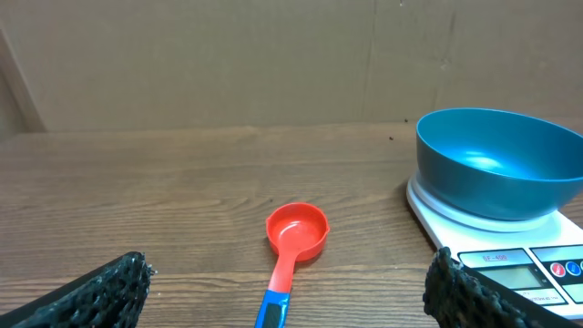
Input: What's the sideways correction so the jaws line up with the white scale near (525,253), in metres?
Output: About 0.223 metres to the right.
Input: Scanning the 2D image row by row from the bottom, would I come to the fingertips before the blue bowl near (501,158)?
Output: Yes.
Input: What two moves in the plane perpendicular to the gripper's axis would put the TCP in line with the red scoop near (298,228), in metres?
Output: In the gripper's frame, pointing the fingers straight at the red scoop near (298,228) calls for a shift of 0.007 metres to the right and 0.134 metres down.
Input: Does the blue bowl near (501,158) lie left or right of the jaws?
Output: Right, as far as I can tell.
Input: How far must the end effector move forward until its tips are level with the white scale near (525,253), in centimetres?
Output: Still 14.4 centimetres.
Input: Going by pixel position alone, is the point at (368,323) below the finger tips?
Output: Yes.
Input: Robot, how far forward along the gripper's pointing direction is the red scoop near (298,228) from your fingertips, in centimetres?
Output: Approx. 19.1 centimetres.
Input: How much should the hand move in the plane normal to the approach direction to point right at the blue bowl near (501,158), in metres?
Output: Go 0.268 metres to the right and 0.086 metres down.
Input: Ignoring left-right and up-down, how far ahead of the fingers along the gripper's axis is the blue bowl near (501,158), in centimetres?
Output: Approx. 27.2 centimetres.
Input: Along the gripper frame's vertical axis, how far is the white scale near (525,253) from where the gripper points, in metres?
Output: Shift 0.127 metres down.
